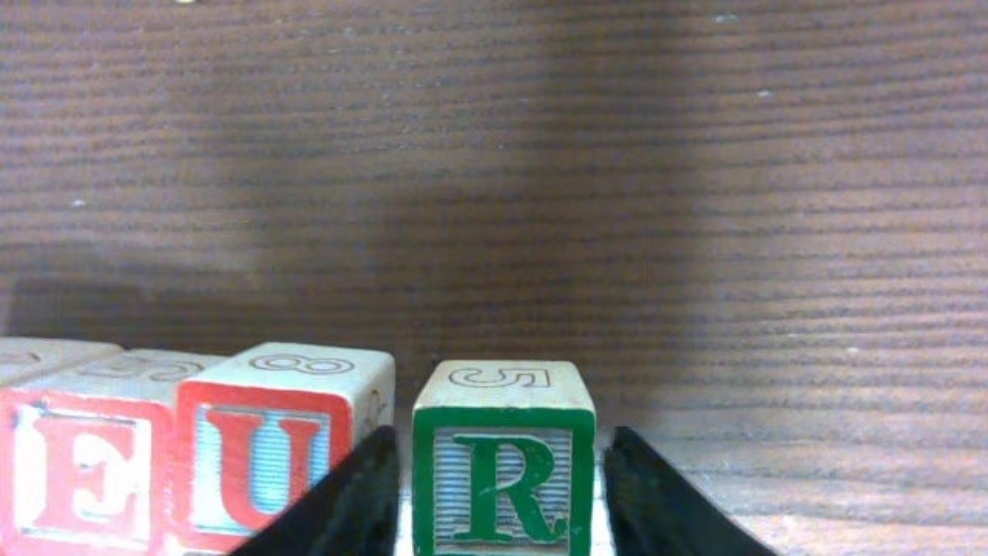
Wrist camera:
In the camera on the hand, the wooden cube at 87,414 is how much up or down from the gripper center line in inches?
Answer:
up: 0.6
